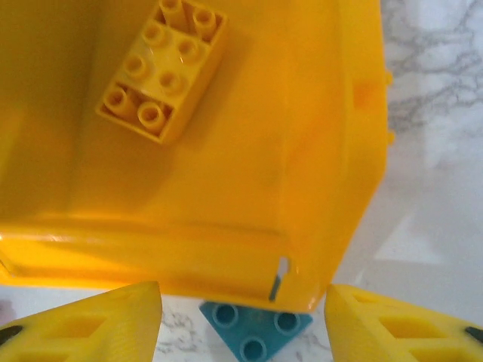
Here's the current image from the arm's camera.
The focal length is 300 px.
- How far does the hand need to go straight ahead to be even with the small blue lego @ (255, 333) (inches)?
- 0.4 inches
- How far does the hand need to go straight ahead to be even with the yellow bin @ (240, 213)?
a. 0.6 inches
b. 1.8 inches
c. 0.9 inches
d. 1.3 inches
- b
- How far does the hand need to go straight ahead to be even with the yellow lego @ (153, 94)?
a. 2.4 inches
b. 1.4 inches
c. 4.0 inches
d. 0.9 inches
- a
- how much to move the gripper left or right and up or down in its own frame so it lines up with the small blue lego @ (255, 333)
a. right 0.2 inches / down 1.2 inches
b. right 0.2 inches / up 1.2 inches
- a
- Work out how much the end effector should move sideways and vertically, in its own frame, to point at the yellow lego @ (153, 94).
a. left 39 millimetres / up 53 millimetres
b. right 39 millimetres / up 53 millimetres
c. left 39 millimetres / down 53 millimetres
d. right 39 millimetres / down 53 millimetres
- a
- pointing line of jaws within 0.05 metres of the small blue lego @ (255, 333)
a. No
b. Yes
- b
